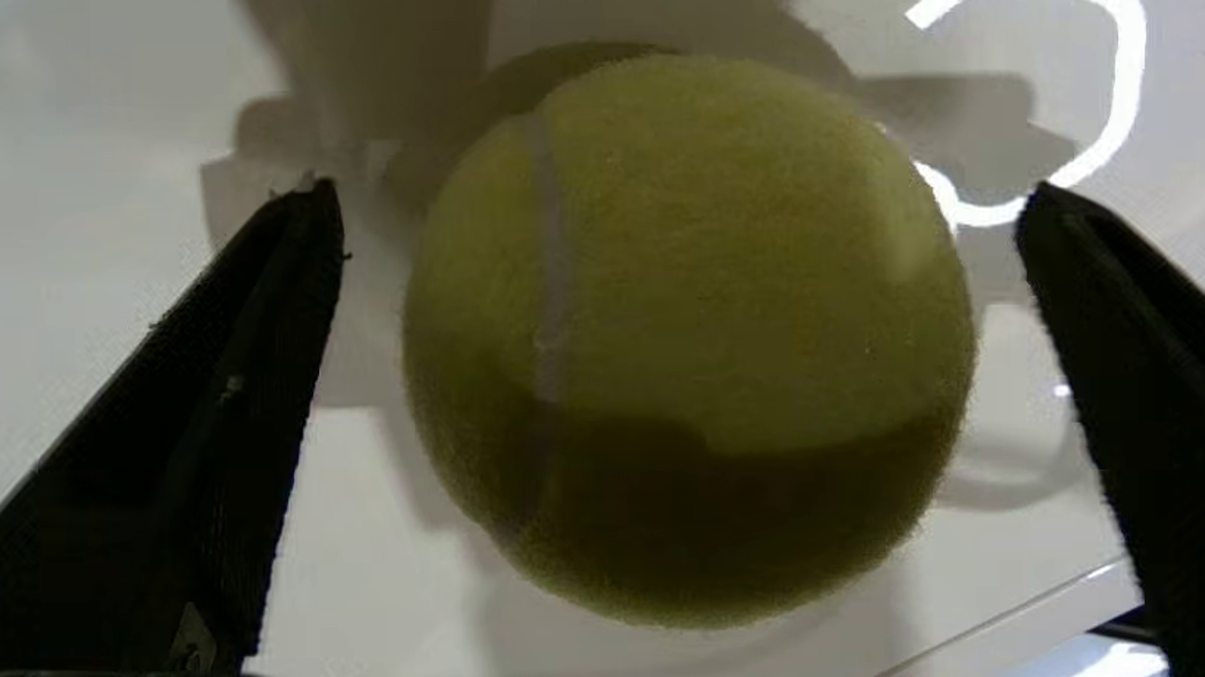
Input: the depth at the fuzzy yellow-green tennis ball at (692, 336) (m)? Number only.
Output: 0.086
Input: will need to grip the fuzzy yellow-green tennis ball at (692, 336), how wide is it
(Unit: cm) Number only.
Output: 5.6
